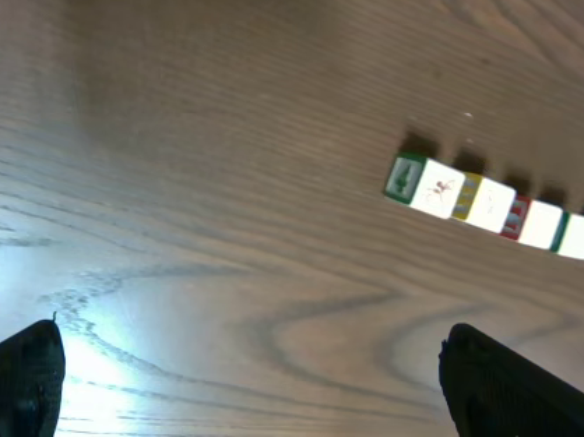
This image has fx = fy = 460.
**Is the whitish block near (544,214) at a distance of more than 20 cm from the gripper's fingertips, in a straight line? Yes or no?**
Yes.

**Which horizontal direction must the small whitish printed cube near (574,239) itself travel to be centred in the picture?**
Left.

